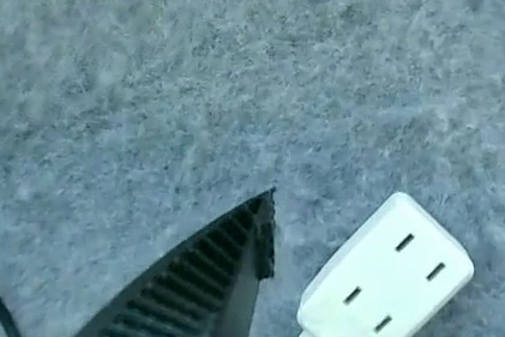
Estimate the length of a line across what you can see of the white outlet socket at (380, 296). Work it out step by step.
True size ≈ 3.2 cm
Edges: (335, 253), (415, 331)
Size in the image = √((415 − 335)² + (331 − 253)²) = 112 px
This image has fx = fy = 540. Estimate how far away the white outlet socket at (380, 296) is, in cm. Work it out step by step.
Depth = focal length × true size ÷ size in the image = 540 × 3.2 ÷ 112 = 15.4 cm
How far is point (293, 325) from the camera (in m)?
0.175
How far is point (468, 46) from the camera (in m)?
0.160
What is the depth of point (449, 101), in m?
0.162
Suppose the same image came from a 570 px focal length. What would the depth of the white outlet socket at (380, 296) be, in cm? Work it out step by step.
Depth = focal length × true size ÷ size in the image = 570 × 3.2 ÷ 112 = 16.3 cm
